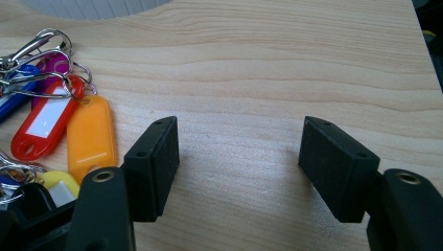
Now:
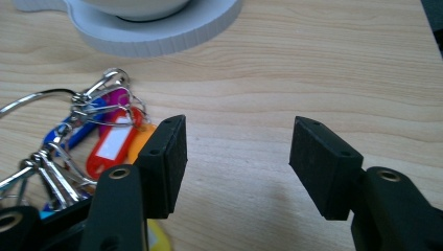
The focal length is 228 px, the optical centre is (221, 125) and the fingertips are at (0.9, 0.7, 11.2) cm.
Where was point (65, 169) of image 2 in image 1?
out of view
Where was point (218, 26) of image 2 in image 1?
out of view
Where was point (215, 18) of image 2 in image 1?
out of view
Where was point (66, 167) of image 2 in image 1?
out of view
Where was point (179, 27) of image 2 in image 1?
out of view
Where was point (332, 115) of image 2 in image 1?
[305, 84]
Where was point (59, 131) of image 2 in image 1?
out of view
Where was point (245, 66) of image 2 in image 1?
[209, 30]
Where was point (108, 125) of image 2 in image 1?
[42, 97]
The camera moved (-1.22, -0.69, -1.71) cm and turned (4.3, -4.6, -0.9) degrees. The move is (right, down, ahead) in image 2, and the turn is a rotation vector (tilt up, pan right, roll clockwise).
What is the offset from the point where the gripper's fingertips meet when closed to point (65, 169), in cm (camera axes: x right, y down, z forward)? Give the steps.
Same point in image 1: out of view, so can't triangulate
Depth ≈ 11.9 cm
Right of the camera = (x − centre x) × depth / focal length = (65 − 221) × 11.9 / 228 = -8.1 cm
Down from the camera = (y − centre y) × depth / focal length = (169 − 125) × 11.9 / 228 = 2.3 cm
From the fingertips = (right, down, depth) − fingertips = (-8.1, 2.3, 11.9) − (0.9, 0.7, 11.2) = (-9.0, 1.6, 0.7) cm
Between the fingers? no
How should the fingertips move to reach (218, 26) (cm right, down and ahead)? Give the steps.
Same point in image 1: out of view, so can't triangulate
Depth ≈ 19.2 cm
Right of the camera = (x − centre x) × depth / focal length = (218 − 221) × 19.2 / 228 = -0.3 cm
Down from the camera = (y − centre y) × depth / focal length = (26 − 125) × 19.2 / 228 = -8.3 cm
From the fingertips = (right, down, depth) − fingertips = (-0.3, -8.3, 19.2) − (0.9, 0.7, 11.2) = (-1.2, -9.0, 8.0) cm
Between the fingers? no
